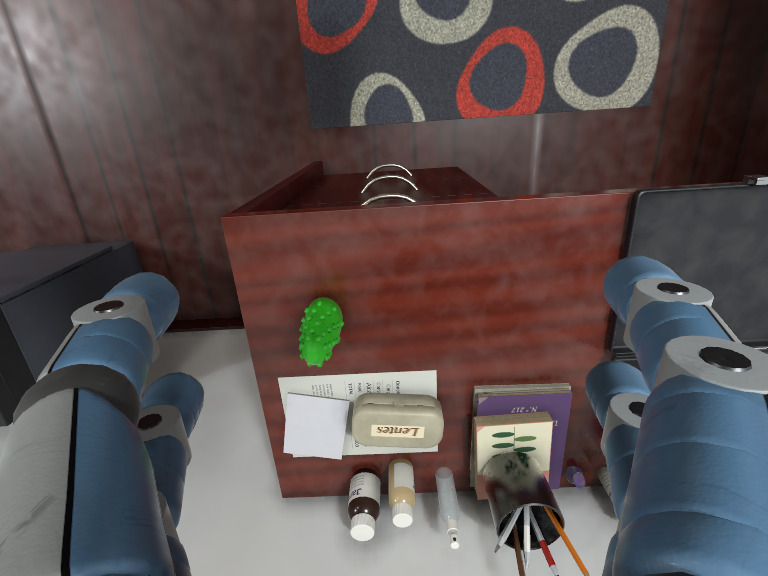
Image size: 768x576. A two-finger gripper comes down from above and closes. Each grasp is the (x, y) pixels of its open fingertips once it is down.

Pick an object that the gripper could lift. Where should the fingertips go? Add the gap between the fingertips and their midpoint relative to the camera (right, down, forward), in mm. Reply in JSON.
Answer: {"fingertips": [[293, 330], [341, 345]], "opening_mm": 63, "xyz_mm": [-84, 63, 517]}

